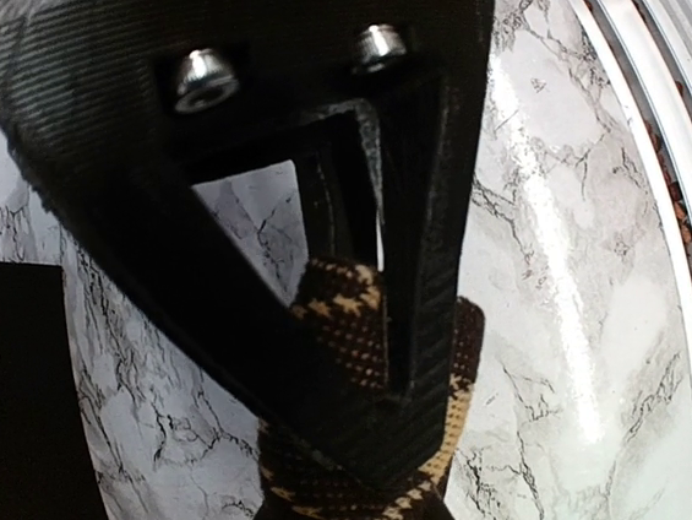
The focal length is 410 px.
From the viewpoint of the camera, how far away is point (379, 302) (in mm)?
61

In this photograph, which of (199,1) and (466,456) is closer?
(199,1)

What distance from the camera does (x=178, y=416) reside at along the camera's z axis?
171 millimetres

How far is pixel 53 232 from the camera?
0.190 m

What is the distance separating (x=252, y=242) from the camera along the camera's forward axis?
6.60 inches

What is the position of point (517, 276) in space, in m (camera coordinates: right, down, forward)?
(0.065, 0.006, 0.149)

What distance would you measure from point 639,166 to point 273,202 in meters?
0.156

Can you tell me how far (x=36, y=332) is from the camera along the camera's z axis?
162mm

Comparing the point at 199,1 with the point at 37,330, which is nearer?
the point at 199,1

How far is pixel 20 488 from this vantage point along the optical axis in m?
0.128

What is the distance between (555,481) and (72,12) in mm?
197

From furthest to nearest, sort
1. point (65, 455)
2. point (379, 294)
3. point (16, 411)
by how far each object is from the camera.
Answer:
point (65, 455)
point (16, 411)
point (379, 294)

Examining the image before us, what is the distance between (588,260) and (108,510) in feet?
0.891

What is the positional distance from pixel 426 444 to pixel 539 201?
12.0cm

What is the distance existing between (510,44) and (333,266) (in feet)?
0.491

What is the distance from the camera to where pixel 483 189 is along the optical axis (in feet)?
0.501

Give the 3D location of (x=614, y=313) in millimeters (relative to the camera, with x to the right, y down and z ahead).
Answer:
(107, 21, 141)

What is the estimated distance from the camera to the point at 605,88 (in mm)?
145

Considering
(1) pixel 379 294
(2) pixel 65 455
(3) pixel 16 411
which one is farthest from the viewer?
(2) pixel 65 455

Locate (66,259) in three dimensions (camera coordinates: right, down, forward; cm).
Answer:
(-14.9, 0.0, 18.7)

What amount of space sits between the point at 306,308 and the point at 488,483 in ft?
0.450

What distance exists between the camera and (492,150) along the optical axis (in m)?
0.153

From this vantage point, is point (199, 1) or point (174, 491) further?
point (174, 491)
